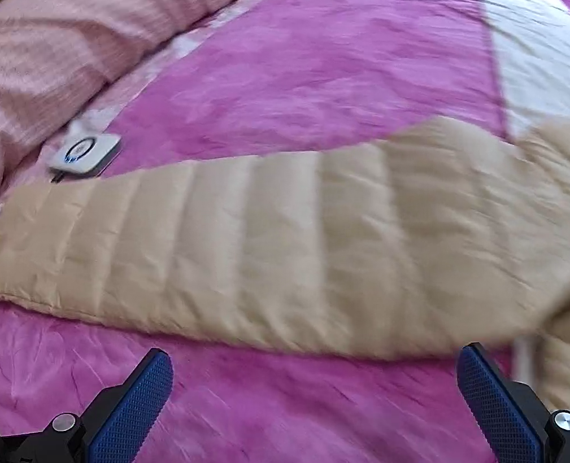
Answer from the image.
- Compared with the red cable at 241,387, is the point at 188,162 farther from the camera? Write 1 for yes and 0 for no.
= Can't see any red cable
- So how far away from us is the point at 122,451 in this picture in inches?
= 2.7
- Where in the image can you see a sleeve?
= 262,256
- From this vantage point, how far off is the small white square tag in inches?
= 12.4
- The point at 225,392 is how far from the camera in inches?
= 6.4
